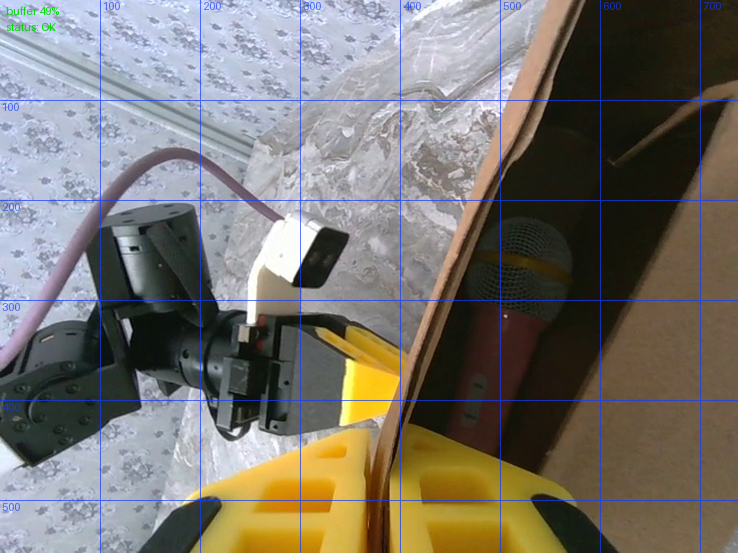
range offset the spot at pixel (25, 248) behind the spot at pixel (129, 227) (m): 0.383
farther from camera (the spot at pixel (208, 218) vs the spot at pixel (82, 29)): spot at pixel (208, 218)
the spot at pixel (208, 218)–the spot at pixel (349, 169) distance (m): 0.421
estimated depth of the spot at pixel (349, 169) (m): 0.483
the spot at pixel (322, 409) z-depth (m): 0.233
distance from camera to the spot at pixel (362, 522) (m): 0.060
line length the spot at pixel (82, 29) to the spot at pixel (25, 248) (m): 0.320
